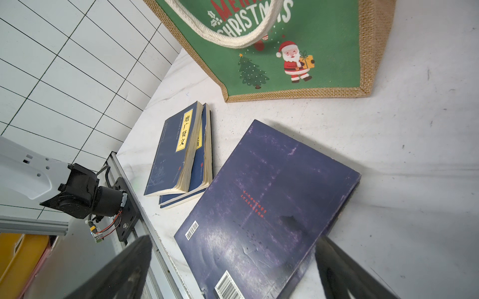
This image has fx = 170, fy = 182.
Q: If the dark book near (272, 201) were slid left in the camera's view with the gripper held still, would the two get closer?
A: yes
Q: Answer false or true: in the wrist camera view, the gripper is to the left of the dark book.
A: true
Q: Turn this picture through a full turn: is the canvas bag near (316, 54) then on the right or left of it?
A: right
